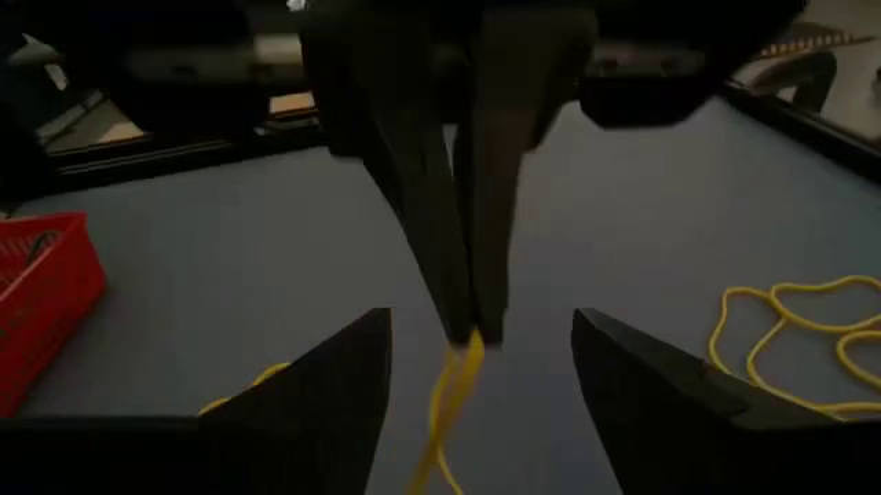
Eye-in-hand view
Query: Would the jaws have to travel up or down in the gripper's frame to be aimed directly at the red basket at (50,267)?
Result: down
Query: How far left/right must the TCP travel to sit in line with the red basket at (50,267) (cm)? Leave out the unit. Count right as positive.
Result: -25.8
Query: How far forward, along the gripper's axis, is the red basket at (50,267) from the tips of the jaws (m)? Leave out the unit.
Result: 0.160
